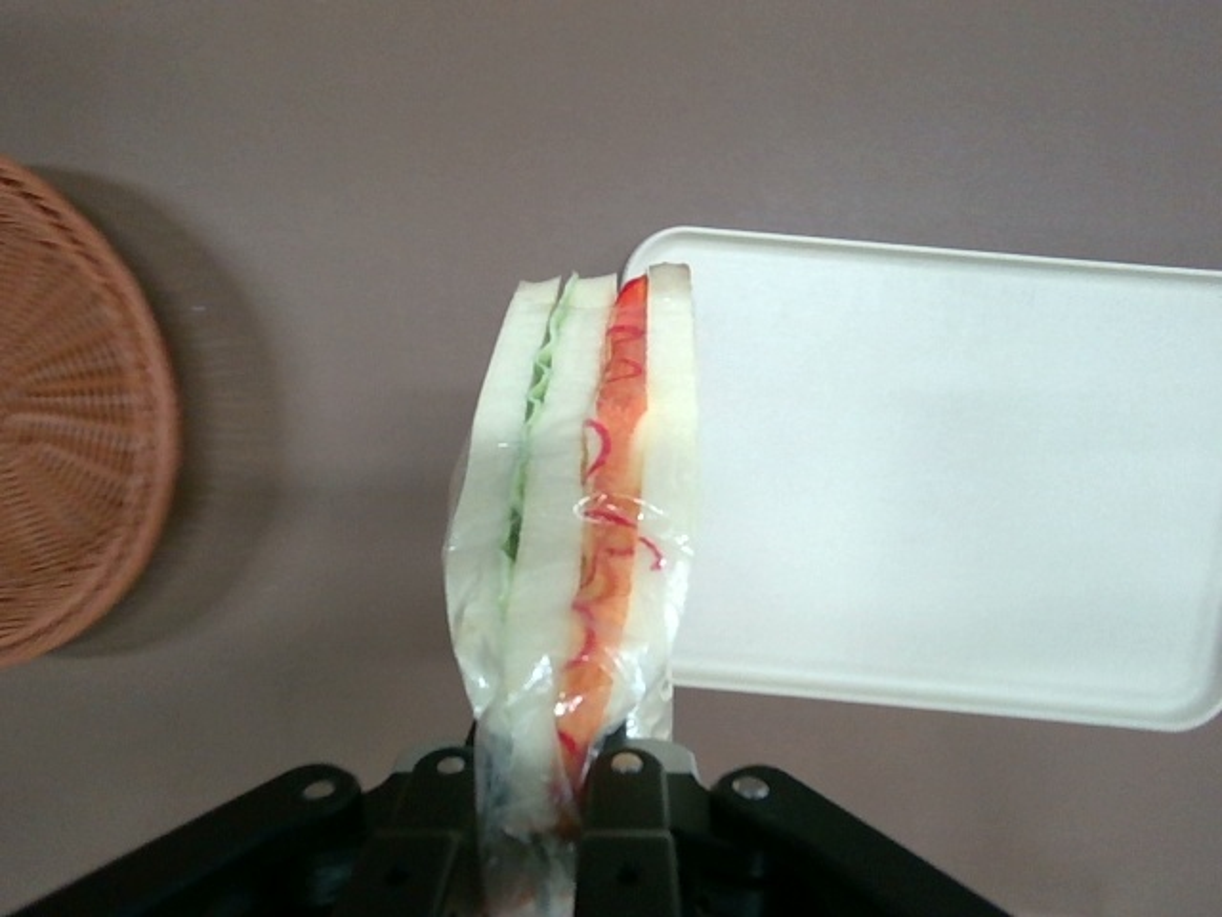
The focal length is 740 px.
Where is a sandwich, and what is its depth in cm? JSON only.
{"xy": [573, 554], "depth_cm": 14.5}
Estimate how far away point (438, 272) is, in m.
0.43
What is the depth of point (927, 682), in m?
0.45
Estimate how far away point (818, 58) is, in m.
0.40
